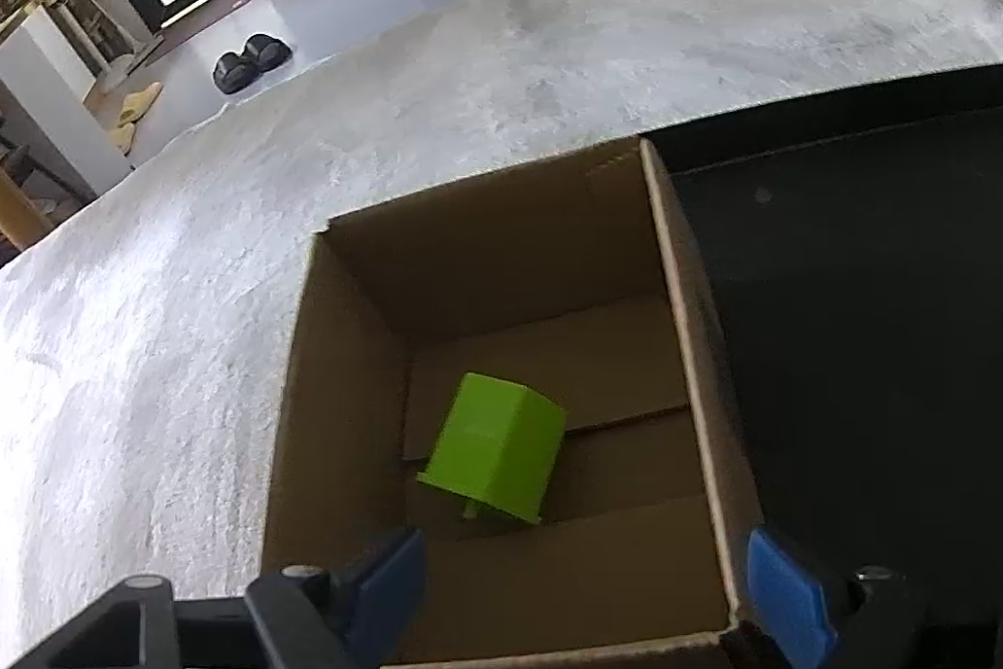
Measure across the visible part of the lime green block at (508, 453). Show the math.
True size ~ 4.4 cm
Opposite edges: (439, 435), (552, 466)
Apparent size = sqrt((552 - 439)**2 + (466 - 435)**2) = 117 px
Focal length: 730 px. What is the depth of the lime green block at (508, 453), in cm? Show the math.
Depth = focal length * true size / apparent size = 730 * 4.4 / 117 = 27.5 cm
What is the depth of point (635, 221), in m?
0.298
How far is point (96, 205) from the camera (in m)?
0.675
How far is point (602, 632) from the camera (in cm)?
25.8
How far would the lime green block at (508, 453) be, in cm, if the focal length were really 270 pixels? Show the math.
Depth = focal length * true size / apparent size = 270 * 4.4 / 117 = 10.2 cm
